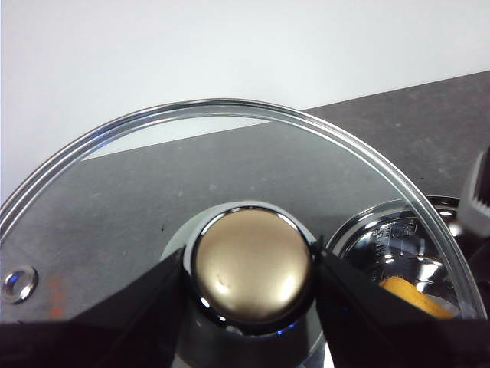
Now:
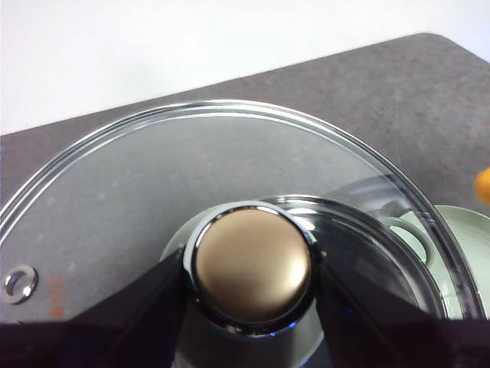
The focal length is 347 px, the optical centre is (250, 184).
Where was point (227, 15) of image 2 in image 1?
[378, 34]
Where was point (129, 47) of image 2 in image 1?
[286, 65]
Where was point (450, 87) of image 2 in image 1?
out of view
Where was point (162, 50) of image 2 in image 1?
[313, 67]
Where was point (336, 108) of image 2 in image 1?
[489, 125]
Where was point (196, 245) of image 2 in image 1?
moved
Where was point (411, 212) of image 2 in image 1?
out of view
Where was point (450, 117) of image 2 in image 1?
out of view
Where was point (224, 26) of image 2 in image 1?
[374, 44]
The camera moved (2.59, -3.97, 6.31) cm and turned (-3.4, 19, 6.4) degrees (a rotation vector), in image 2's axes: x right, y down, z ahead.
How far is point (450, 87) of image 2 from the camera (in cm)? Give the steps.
Same point in image 1: out of view, so can't triangulate
Estimated depth ≈ 78.2 cm
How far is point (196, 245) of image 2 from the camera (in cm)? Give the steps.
Same point in image 1: it moved, so can't triangulate
Estimated depth ≈ 11.0 cm
